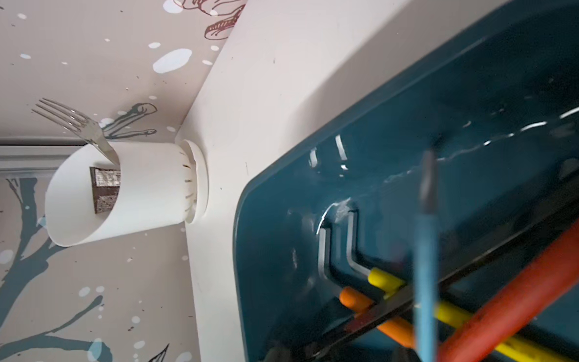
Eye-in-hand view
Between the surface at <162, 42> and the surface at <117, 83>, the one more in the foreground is the surface at <162, 42>.
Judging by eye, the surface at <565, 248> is 94 mm from the camera.
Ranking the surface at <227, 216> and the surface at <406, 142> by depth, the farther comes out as the surface at <227, 216>.
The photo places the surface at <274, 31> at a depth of 298 mm.
